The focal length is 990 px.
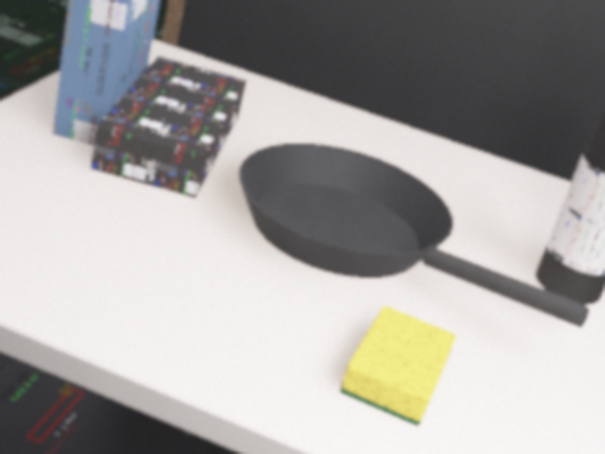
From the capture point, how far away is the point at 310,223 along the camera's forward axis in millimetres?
1080

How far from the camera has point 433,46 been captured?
1.569 metres

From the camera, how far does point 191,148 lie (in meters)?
1.057

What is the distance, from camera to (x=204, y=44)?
66.42 inches

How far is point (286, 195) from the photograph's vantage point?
1.124 m

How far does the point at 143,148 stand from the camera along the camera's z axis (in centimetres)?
105.5

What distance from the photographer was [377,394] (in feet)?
2.720

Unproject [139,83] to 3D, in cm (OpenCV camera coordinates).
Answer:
(-19.6, -17.3, 117.5)

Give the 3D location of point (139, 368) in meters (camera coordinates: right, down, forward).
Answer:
(-0.134, 0.115, 0.809)

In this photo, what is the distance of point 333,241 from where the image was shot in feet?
3.475

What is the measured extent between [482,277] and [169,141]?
14.18 inches
